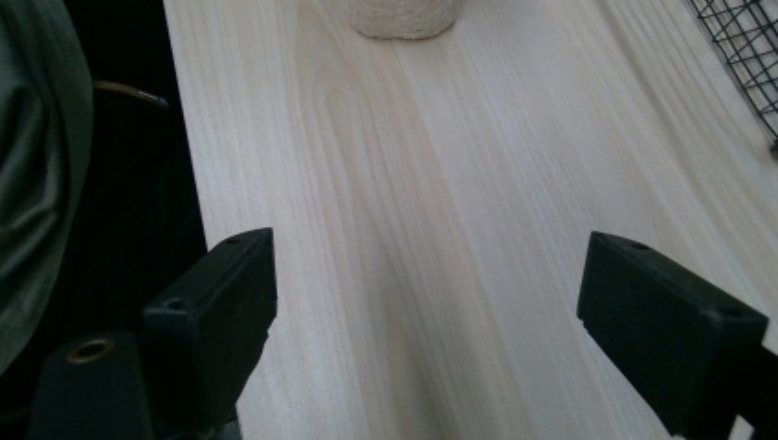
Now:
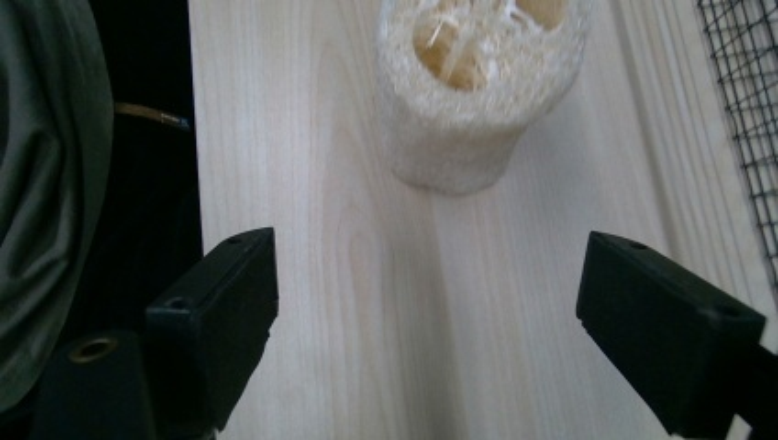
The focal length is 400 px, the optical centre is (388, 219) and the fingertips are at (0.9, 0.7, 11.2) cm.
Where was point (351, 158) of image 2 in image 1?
[317, 28]
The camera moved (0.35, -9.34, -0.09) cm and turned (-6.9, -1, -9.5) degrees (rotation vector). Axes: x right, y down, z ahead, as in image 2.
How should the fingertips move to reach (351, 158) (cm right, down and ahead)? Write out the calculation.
Match in image 1: (317, 28)
Lens distortion: small
Without the rotation = (317, 28) rotated by (6.9, 1, 9.5) degrees = (358, -44)
Shift in y = -44 - 158 = -202 px
Pixels from centre = -44 - 219 = -263 px
Depth = (focal length * move down - pixels from centre * move ahead) / shift = (400 * (-9.34) - (-263) * (-0.09)) / (-202) = (-3736 - 23.67) / (-202) = -3759.67 / (-202) = 18.6 cm
Right of the camera = (x - centre x) * depth / focal length = (351 - 388) * 18.6 / 400 = -1.7 cm
Down from the camera = (y - centre y) * depth / focal length = (158 - 219) * 18.6 / 400 = -2.8 cm
From the fingertips = (right, down, depth) - fingertips = (-1.7, -2.8, 18.6) - (0.9, 0.7, 11.2) = (-2.6, -3.5, 7.4) cm
If I closed now, would that point be between the fingertips? no
